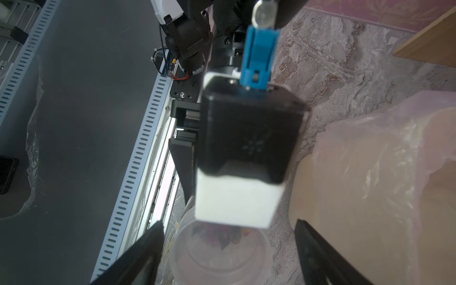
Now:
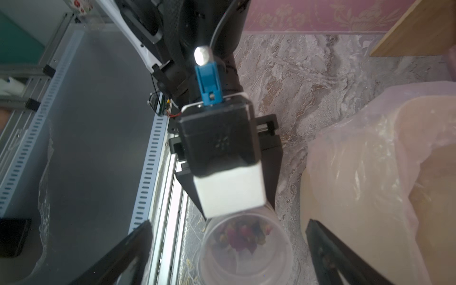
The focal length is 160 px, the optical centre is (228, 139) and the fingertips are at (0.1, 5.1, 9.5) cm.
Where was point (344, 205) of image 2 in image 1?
[347, 200]
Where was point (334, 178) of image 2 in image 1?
[342, 173]
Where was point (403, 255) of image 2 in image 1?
[400, 256]
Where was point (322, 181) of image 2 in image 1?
[326, 174]
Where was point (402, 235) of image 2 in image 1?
[403, 238]
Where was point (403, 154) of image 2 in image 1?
[423, 163]
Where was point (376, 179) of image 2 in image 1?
[390, 182]
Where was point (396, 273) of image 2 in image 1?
[384, 274]
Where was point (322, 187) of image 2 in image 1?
[325, 179]
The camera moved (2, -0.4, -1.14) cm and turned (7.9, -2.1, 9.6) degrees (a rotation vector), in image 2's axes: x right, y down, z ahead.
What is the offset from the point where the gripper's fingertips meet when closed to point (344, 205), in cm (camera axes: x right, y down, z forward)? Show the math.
Same point in image 1: (347, 200)
Lens distortion: small
Without the rotation = (347, 200) rotated by (-7.9, 2.1, -9.6) degrees = (375, 205)
Parallax in x = 375 − 344 = 31 px
Pixels from centre = 375 − 228 = 147 px
Depth = (focal length × move right − pixels from centre × move ahead) / parallax = (160 × 2 − 147 × (-1.14)) / 31 = (320 − (-167.58)) / 31 = 487.58 / 31 = 15.7 cm
Right of the camera ≈ 11.4 cm
Down from the camera ≈ 6.0 cm
From the fingertips = (right, down, depth) − fingertips = (11.4, 6.0, 15.7) − (0.1, 5.1, 9.5) = (11.3, 0.9, 6.2) cm
Between the fingers? no
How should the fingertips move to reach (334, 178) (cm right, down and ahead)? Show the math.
Same point in image 1: (342, 173)
Lens distortion: small
Without the rotation = (342, 173) rotated by (-7.9, 2.1, -9.6) degrees = (361, 177)
Parallax in x = 361 − 334 = 27 px
Pixels from centre = 361 − 228 = 133 px
Depth = (focal length × move right − pixels from centre × move ahead) / parallax = (160 × 2 − 133 × (-1.14)) / 27 = (320 − (-151.62)) / 27 = 471.62 / 27 = 17.5 cm
Right of the camera ≈ 11.7 cm
Down from the camera ≈ 3.9 cm
From the fingertips = (right, down, depth) − fingertips = (11.7, 3.9, 17.5) − (0.1, 5.1, 9.5) = (11.6, -1.2, 8.0) cm
Between the fingers? no
